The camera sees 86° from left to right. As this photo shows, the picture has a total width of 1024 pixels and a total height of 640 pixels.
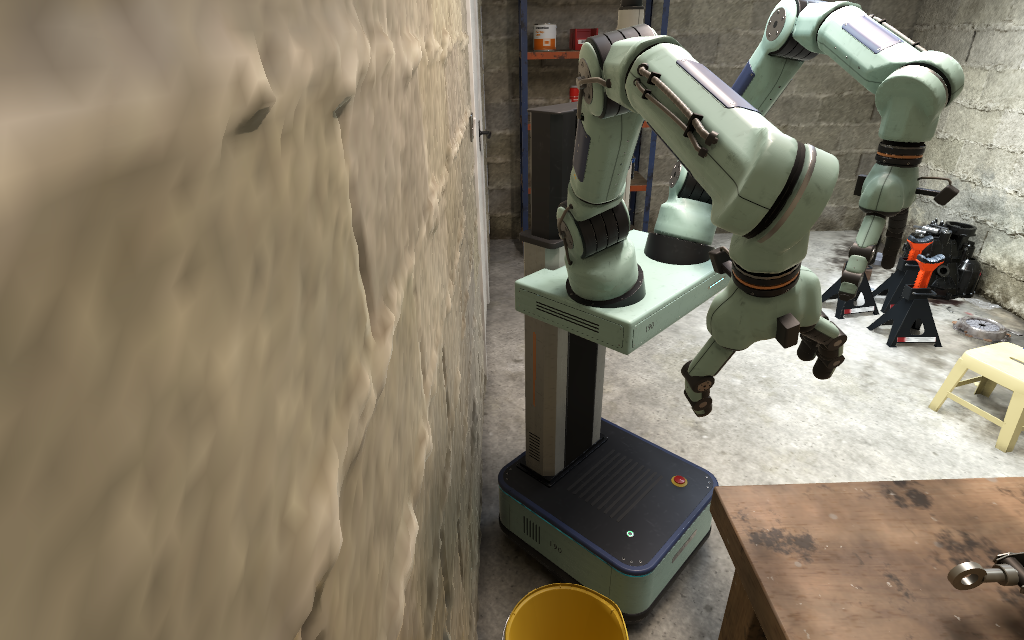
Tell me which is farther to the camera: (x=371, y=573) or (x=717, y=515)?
(x=717, y=515)

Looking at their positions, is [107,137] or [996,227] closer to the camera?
[107,137]

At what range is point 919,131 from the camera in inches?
30.99

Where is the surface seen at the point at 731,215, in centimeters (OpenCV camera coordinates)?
(17.6, -8.4, 44.3)

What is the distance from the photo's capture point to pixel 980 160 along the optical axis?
3350mm

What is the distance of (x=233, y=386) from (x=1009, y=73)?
172.65 inches

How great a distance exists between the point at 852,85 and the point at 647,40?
4357mm

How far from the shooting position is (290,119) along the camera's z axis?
10.68 inches

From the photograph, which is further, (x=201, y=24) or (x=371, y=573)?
(x=371, y=573)

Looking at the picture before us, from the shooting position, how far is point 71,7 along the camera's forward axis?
0.139 meters

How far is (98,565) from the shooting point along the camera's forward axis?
13.9cm

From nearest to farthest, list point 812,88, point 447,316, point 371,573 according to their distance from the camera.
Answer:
point 371,573 → point 447,316 → point 812,88

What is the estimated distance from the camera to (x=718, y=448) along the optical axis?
2194mm

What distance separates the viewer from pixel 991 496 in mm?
784

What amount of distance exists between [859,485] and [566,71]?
12.153 feet

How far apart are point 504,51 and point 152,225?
4127 millimetres

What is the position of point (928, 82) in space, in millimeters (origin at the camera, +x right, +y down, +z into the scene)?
(563, -321, 748)

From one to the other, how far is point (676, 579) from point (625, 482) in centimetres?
33.0

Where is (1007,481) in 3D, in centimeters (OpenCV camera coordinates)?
(72.4, 23.6, 81.0)

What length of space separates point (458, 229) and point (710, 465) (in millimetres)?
1427

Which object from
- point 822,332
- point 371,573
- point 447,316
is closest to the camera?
point 371,573

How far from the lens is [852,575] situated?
26.60 inches

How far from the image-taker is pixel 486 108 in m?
4.024
